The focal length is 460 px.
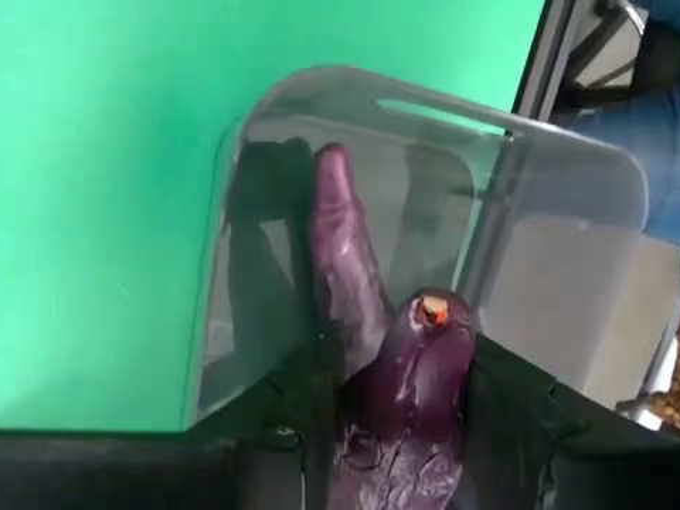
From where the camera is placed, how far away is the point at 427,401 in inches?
3.27

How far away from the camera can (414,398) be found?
83 mm

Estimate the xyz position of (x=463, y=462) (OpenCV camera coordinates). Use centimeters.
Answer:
(2.3, 3.8, 8.3)

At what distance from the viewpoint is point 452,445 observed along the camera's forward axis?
85 mm

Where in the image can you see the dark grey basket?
(546, 186)

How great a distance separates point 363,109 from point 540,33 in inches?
3.60

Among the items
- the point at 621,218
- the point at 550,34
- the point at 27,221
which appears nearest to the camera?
the point at 27,221

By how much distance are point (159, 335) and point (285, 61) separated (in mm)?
118

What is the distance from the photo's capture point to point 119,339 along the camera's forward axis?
0.180 m

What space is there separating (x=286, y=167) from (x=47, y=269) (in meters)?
0.095

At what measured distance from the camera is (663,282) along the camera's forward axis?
143.8 cm

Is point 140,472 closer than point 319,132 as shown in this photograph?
Yes

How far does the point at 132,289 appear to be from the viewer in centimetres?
17.6

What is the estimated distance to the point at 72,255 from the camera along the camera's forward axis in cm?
16.5

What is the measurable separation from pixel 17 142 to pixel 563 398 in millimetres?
172

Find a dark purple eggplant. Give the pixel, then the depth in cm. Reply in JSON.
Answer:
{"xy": [411, 397], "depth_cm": 8.3}

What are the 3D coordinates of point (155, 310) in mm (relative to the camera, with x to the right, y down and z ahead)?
(-74, 22, 182)

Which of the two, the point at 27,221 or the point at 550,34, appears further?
the point at 550,34

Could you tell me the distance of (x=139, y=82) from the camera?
157 millimetres
